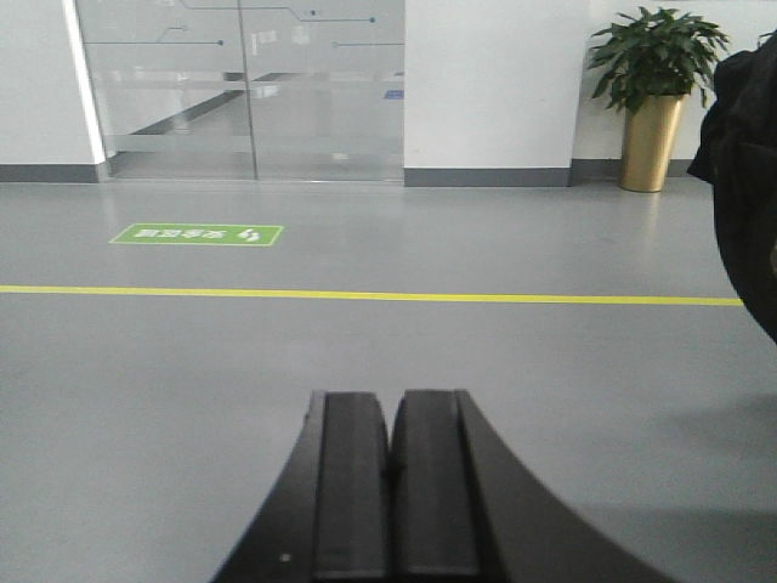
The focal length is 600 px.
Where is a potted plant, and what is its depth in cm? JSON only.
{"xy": [659, 55], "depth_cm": 289.0}
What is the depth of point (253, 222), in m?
2.89
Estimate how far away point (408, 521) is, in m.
0.10
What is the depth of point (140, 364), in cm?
178.2
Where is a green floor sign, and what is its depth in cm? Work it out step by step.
Position in the image: (141, 233)
Endpoints: (122, 233), (278, 236)
Apparent size = √((278 - 122)² + (236 - 233)²) = 156 px
Physical size ≈ 73.1 cm
Depth = focal length × physical size / apparent size = 600 × 73.1 / 156 = 281.2 cm
